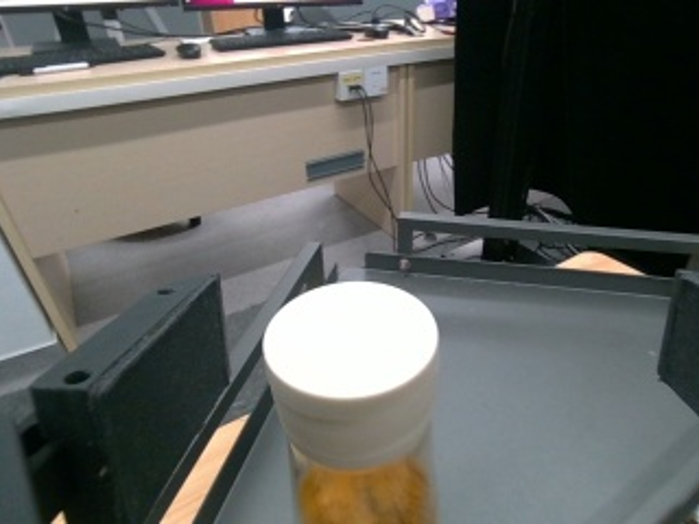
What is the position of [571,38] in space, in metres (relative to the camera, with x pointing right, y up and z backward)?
(0.619, 0.626, -1.270)

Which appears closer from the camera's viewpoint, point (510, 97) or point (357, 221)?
point (510, 97)

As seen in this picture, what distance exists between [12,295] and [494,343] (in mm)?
1488

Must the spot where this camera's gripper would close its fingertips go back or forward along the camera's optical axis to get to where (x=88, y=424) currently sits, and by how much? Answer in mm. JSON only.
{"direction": "back", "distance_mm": 51}

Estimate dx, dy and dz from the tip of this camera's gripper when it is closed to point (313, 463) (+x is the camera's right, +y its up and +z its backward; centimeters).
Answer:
(-3.0, -5.4, -3.4)

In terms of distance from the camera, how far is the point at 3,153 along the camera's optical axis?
1.260m

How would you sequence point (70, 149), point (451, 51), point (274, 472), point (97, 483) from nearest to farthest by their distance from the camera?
1. point (97, 483)
2. point (274, 472)
3. point (70, 149)
4. point (451, 51)

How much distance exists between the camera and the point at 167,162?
144.1 cm

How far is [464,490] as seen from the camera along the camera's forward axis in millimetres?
244

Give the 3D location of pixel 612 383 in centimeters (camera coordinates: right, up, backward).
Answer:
(16.9, -7.8, -28.9)

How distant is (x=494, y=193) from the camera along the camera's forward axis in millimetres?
1540

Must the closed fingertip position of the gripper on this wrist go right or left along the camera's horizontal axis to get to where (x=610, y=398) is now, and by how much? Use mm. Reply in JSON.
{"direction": "right", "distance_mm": 142}

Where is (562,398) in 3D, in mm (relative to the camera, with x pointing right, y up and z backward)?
(132, -85, -283)

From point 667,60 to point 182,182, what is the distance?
1.331 meters

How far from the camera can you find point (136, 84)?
1.299m

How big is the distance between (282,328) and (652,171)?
1.274m

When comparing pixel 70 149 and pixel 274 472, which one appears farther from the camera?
pixel 70 149

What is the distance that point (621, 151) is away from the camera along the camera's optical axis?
3.947 feet

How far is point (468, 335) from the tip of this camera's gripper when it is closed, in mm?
239

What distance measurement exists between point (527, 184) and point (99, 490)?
162.5 centimetres

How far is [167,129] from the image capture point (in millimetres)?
1399

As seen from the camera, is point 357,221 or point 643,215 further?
point 357,221

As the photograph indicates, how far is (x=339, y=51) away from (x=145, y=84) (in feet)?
1.891

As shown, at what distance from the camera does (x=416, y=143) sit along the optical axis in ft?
5.793

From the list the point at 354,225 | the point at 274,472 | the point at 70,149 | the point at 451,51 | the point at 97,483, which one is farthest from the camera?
the point at 354,225

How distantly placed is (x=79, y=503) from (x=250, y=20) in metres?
2.249

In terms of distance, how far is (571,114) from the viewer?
1.338 meters
